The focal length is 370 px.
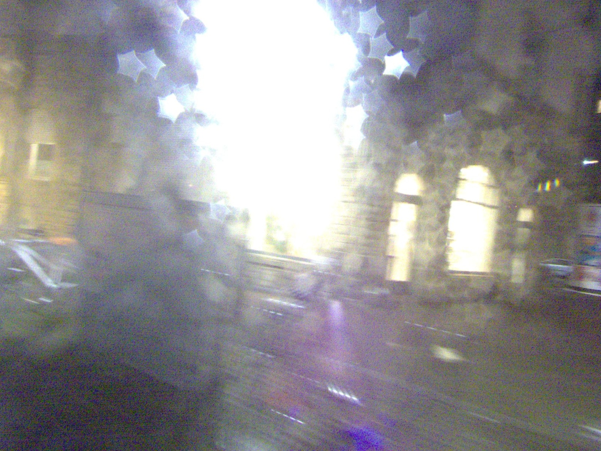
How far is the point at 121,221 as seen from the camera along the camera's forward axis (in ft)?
11.4

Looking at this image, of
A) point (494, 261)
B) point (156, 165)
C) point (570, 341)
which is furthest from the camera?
point (494, 261)

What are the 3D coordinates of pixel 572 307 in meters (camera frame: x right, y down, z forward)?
(7.71, 2.23, 10.30)

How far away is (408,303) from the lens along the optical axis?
312 inches

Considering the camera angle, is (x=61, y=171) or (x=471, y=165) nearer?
(x=471, y=165)

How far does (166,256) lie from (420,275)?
6393 millimetres

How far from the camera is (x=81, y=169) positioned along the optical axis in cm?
1030

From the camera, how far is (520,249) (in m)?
10.4

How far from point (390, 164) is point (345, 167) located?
2.81 ft

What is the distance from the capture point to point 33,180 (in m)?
10.7

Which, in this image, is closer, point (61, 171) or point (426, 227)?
point (426, 227)

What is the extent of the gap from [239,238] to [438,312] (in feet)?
18.1

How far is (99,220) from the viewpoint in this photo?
3.64 m

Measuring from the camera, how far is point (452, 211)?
8373 mm

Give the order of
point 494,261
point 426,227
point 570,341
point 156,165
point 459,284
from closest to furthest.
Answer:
point 570,341, point 426,227, point 459,284, point 156,165, point 494,261

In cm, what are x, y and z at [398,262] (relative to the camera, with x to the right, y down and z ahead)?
(203, 73, 760)

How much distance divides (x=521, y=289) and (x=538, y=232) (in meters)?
1.79

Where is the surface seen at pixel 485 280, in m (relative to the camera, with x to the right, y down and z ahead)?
(4.90, 1.40, 9.65)

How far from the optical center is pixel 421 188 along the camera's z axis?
854cm

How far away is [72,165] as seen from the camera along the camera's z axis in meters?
10.3

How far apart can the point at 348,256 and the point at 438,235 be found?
2.63m

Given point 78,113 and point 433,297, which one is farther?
point 78,113

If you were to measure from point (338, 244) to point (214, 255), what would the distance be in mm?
4423
